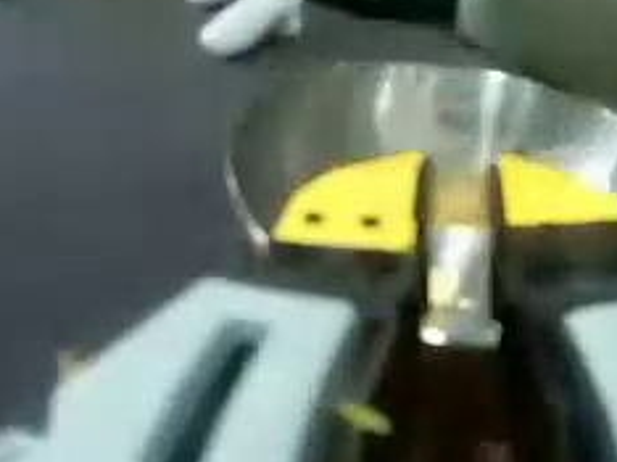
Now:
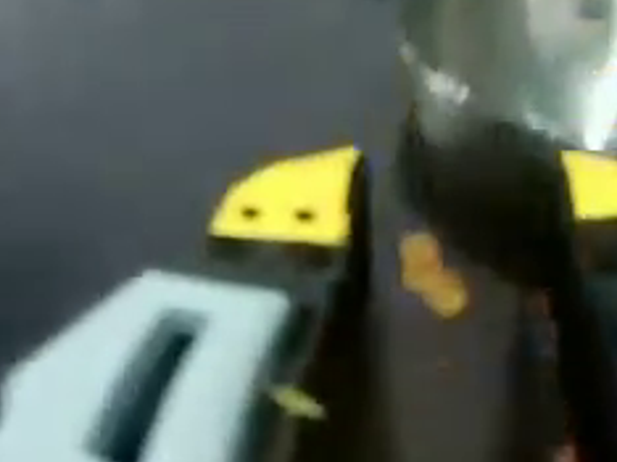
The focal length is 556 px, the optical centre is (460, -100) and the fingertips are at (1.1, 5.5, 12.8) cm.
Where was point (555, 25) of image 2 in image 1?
[411, 132]
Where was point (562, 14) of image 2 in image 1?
[421, 121]
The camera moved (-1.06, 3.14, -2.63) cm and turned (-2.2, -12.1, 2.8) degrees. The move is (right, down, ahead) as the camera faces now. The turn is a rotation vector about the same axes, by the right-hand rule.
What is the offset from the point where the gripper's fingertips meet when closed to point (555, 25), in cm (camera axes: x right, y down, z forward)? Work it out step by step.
In image 1: (411, 132)
Lens distortion: too large to triangulate
Depth by eye ≈ 31.0 cm
Right of the camera ≈ 5.4 cm
Down from the camera ≈ 7.1 cm
From the fingertips = (right, down, depth) − fingertips = (5.4, 7.1, 31.0) − (1.1, 5.5, 12.8) = (4.3, 1.6, 18.2) cm
Between the fingers? no
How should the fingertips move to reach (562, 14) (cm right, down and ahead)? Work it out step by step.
In image 1: (421, 121)
Lens distortion: too large to triangulate
Depth by eye ≈ 31.5 cm
Right of the camera ≈ 6.0 cm
Down from the camera ≈ 6.6 cm
From the fingertips = (right, down, depth) − fingertips = (6.0, 6.6, 31.5) − (1.1, 5.5, 12.8) = (4.9, 1.1, 18.7) cm
Between the fingers? no
